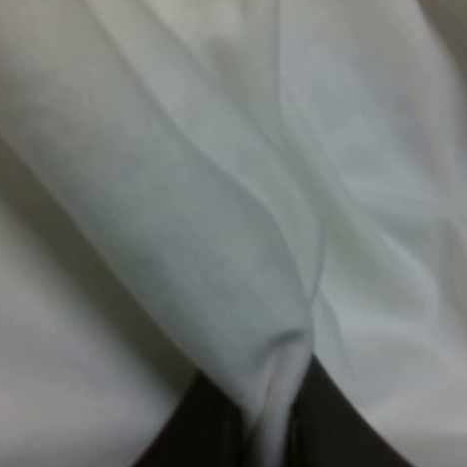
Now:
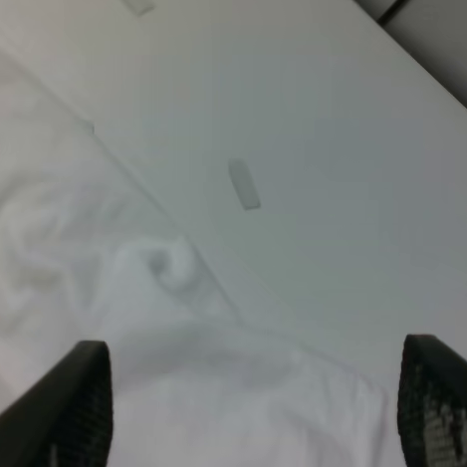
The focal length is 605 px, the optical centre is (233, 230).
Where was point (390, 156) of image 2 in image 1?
out of view
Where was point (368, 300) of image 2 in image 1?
out of view
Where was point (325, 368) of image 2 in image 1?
out of view
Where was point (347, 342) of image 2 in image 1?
out of view
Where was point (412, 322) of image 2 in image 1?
out of view
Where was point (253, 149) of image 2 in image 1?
out of view
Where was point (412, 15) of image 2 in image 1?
out of view
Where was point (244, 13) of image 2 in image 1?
out of view
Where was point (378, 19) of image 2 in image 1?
out of view
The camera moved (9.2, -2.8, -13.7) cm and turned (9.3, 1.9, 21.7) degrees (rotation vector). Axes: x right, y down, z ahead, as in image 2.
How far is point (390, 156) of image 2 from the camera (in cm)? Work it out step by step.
Match in image 1: out of view, so can't triangulate
Depth: about 40.0 cm
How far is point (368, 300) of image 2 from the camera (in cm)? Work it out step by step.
Match in image 1: out of view, so can't triangulate
Depth: about 36.5 cm
